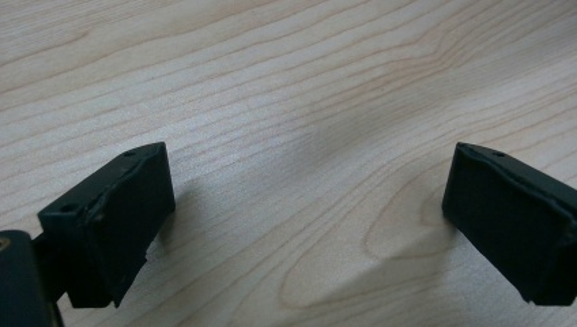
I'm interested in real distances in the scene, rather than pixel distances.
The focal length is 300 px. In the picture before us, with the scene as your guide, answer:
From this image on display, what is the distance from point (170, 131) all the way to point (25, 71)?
67 millimetres

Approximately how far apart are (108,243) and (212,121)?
5.9 cm

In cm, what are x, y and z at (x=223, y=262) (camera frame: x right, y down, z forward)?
(-1.9, 3.0, 9.0)

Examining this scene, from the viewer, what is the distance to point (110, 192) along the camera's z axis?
61 millimetres

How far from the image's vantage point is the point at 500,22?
5.22 inches

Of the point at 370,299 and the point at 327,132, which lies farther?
the point at 327,132

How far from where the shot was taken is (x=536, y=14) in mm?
135

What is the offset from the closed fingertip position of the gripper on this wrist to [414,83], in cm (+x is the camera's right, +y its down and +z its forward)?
(4.0, -3.8, 0.5)

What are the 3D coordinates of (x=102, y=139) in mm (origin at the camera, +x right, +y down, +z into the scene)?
(-66, -8, 105)

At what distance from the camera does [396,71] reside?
0.394ft

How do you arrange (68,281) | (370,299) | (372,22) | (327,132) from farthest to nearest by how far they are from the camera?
(372,22) > (327,132) > (370,299) > (68,281)

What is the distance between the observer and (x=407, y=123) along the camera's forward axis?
0.11m

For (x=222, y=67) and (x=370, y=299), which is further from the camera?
(x=222, y=67)

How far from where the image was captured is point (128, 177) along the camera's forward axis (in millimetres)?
67

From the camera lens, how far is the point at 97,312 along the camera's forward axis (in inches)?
3.05

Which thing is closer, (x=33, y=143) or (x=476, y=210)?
(x=476, y=210)

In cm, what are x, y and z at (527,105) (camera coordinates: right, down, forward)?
(9.5, -2.3, 11.5)

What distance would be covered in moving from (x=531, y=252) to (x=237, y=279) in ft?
0.24

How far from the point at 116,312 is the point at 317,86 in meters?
0.10

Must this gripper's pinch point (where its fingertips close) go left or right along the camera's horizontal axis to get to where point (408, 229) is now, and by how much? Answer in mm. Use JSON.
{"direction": "right", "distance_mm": 29}

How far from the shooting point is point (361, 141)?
0.11 metres

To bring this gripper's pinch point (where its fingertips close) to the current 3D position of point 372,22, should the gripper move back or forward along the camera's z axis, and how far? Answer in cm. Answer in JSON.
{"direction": "forward", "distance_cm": 1.8}

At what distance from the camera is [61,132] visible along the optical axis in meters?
0.11

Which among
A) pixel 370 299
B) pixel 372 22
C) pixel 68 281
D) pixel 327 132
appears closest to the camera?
pixel 68 281

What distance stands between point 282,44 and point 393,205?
0.259 ft

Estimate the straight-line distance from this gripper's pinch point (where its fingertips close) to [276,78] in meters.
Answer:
0.04
